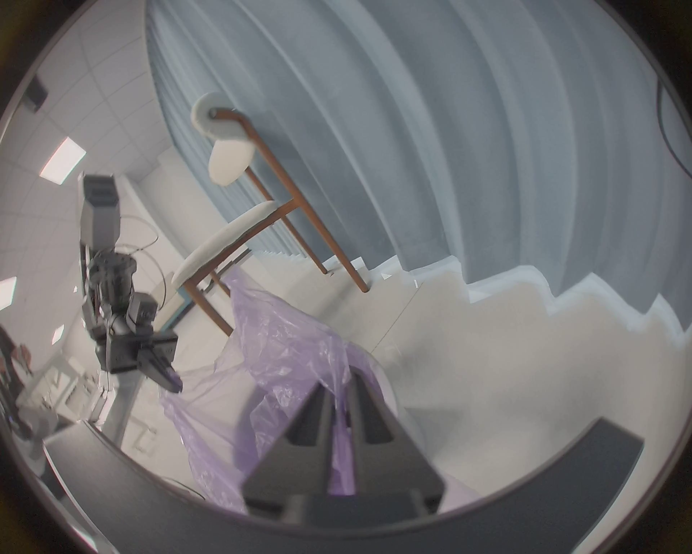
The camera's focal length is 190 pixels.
Seen from the camera, of the spot at pixel (486, 130) and the spot at pixel (431, 328) the further one is the spot at pixel (431, 328).
When the spot at pixel (386, 194) and the spot at pixel (304, 255) are compared by camera distance, the farther is the spot at pixel (304, 255).
In this photo, of the spot at pixel (200, 276) and the spot at pixel (331, 202), the one closer to the camera is the spot at pixel (200, 276).
From the viewpoint of this photo, the spot at pixel (393, 341) is 45.4 centimeters away.
